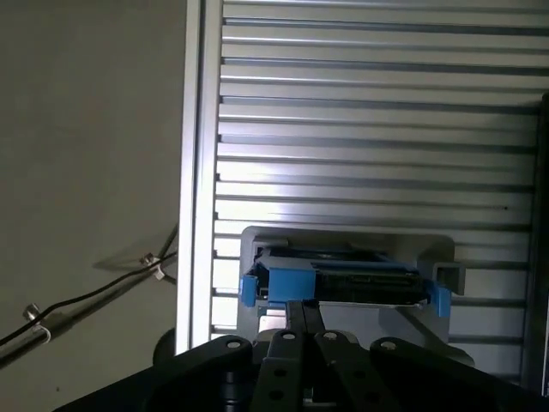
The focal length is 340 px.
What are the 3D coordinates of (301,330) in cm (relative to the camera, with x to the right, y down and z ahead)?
(1.1, 4.7, 13.2)

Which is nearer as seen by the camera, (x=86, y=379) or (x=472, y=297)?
(x=472, y=297)

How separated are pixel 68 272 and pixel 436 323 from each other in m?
1.22

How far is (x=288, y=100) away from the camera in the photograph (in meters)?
0.35

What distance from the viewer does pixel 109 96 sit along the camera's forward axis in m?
1.17

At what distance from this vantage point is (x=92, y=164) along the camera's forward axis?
117.3 centimetres

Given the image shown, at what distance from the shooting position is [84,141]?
1.17 metres

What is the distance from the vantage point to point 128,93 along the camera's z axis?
1165 mm

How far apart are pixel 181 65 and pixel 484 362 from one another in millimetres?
1170

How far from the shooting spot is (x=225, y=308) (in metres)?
0.35

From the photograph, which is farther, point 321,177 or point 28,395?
point 28,395

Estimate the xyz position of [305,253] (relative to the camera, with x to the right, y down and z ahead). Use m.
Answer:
(0.027, 0.037, 0.295)

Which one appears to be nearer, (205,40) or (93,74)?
(205,40)

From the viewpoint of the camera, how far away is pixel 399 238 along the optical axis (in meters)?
0.34

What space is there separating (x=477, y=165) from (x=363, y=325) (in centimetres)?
20.0

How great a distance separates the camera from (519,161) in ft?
1.12

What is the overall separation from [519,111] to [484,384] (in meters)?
0.35

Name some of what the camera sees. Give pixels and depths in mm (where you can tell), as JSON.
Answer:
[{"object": "cable", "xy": [94, 293]}, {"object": "disk", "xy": [343, 281], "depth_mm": 195}]
